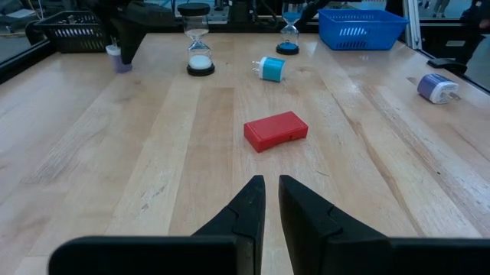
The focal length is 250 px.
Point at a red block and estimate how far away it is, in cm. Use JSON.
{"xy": [276, 131], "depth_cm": 25.7}
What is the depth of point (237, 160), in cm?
24.4
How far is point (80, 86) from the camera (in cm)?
36.4
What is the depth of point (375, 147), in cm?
26.3
